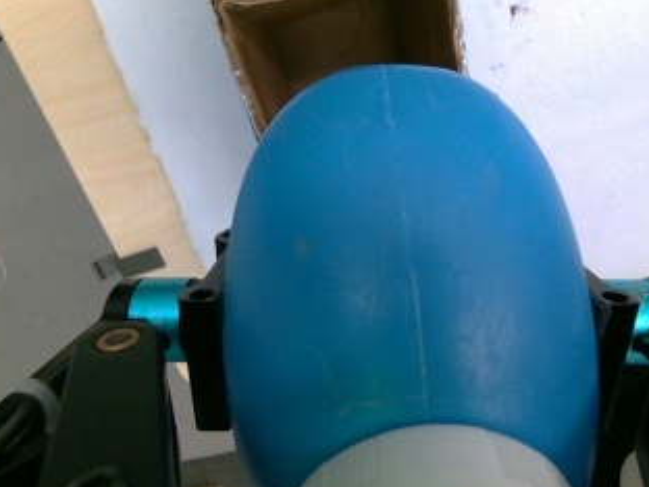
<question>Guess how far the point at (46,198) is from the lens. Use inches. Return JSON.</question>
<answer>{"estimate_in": 43.8}</answer>
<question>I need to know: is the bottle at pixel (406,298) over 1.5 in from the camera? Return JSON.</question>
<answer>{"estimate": true}</answer>
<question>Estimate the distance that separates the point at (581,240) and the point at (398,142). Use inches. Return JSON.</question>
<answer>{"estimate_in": 15.3}</answer>
